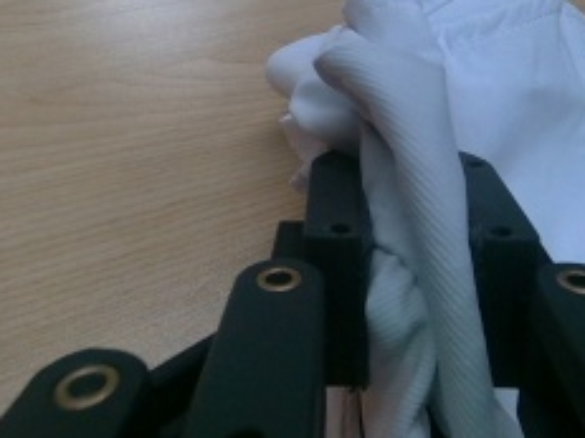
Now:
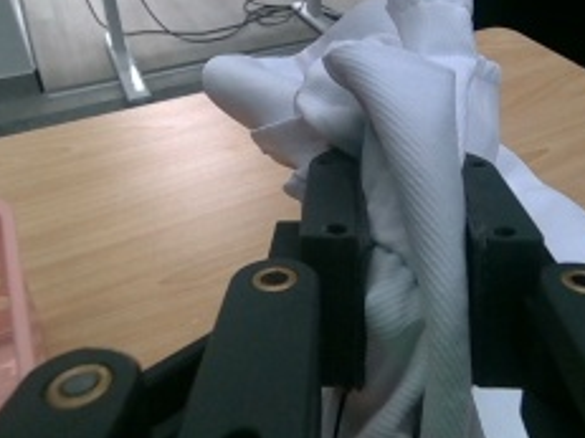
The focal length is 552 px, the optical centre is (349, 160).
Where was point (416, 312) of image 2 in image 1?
moved
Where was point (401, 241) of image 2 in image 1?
moved
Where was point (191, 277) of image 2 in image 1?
[39, 8]
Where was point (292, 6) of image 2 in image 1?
out of view
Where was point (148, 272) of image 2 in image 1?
out of view
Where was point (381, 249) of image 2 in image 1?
moved
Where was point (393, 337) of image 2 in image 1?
moved
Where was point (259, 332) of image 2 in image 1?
on the gripper
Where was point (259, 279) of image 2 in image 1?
on the gripper
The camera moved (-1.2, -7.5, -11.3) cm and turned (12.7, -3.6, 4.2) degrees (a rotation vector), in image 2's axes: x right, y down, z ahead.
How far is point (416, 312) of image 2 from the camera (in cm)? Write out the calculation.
In image 1: it moved, so can't triangulate
Depth: about 8.2 cm
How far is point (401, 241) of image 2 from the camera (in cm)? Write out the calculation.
In image 1: it moved, so can't triangulate
Depth: about 8.6 cm
